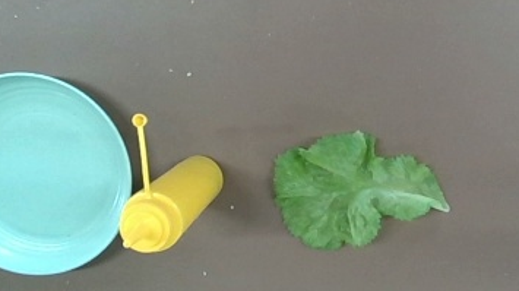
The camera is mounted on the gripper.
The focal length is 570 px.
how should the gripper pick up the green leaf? Pinch it lightly near the stem end so it doesn't tear or get crushed.
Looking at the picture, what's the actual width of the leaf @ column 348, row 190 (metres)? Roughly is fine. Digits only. 0.14
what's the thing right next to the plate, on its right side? It's a yellow squeeze bottle with a nozzle and a strap cap, lying on its side.
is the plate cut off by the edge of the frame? Yes, its left side runs out of the picture.
